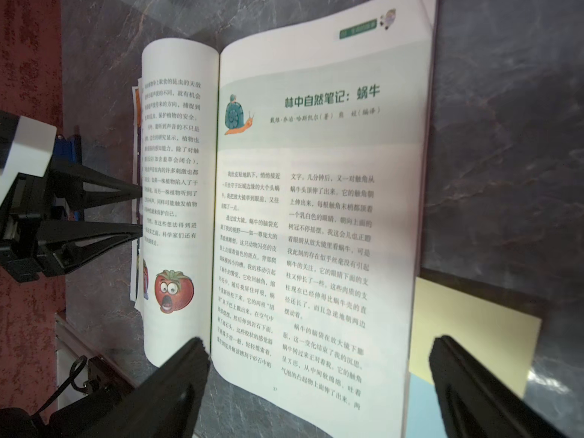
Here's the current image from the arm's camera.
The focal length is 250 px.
Which sideways direction, right or left, would not bring the gripper nearer to the light blue sticky note @ [424, 423] as the camera sees it?
Answer: left
If this photo were flipped upside down, would the light blue sticky note @ [424, 423] appear below the yellow sticky note @ [495, 332]?
Answer: no
